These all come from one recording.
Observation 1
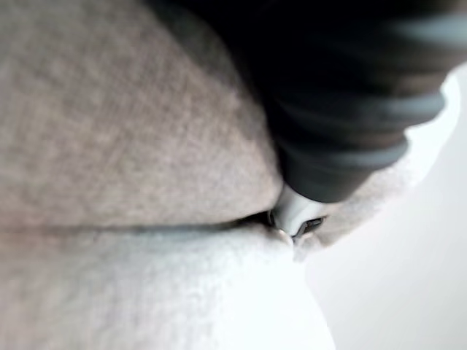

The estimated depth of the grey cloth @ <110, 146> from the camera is 5.0 cm.
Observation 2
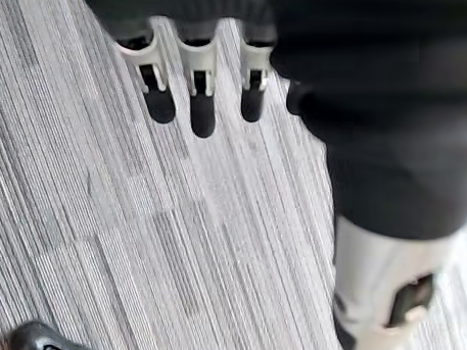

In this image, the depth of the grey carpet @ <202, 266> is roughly 65.1 cm.
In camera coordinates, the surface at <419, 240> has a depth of 6.7 cm.
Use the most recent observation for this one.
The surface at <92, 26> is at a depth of 59.8 cm.
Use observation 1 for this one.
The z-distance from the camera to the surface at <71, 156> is 4.8 cm.
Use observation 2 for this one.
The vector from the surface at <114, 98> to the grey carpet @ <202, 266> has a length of 38.3 cm.
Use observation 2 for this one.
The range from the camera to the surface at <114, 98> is 60.0 cm.
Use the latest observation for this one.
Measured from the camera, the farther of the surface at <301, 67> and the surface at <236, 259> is the surface at <236, 259>.
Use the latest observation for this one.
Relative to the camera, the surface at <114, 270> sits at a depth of 58.0 cm.
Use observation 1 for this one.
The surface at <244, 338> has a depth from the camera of 6.4 cm.
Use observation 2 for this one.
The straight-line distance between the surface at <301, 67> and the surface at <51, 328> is 63.9 cm.
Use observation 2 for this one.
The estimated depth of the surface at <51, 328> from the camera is 52.9 cm.
